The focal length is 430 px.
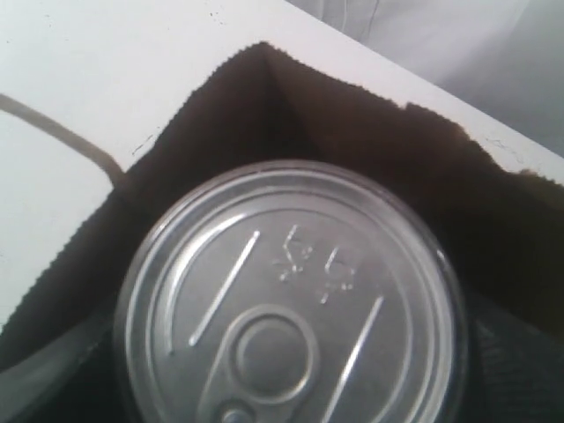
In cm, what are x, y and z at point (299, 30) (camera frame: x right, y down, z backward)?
(2.2, -19.3, -51.7)

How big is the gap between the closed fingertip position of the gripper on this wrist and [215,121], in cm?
6.8

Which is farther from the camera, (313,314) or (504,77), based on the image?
(504,77)

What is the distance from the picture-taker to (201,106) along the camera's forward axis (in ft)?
0.455

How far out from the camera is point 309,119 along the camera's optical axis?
0.535 feet

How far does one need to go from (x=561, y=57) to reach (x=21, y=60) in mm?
582

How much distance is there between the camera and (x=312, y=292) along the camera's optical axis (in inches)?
3.49

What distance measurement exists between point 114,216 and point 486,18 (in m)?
0.498

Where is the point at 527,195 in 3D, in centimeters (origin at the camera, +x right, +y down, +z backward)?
(7.8, 0.1, -13.8)

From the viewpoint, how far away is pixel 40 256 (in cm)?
38.6

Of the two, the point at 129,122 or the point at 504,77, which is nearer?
the point at 129,122

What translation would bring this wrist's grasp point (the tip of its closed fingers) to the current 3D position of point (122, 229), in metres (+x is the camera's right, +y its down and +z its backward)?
(-0.048, -0.023, -0.008)

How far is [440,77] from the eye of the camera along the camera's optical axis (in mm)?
585

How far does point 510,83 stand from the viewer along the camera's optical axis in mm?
523

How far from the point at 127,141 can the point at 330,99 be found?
1.105 feet

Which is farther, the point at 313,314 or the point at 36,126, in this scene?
the point at 36,126

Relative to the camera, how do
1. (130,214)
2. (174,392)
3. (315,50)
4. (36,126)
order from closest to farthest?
(174,392)
(130,214)
(36,126)
(315,50)

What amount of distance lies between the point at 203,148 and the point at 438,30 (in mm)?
490

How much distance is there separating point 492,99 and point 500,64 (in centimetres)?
5.4

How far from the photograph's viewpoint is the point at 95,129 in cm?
44.6

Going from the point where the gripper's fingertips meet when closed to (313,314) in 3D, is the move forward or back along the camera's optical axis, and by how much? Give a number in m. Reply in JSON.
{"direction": "back", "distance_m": 0.034}

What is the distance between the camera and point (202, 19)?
521 mm

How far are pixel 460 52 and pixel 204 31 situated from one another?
31.1 cm

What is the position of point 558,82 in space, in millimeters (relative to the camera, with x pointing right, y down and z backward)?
(308, -122, -486)

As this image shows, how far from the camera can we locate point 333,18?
0.665 metres

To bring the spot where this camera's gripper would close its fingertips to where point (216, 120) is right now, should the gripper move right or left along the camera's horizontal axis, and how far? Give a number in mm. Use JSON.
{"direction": "left", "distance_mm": 23}

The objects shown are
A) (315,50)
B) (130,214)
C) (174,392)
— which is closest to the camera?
(174,392)
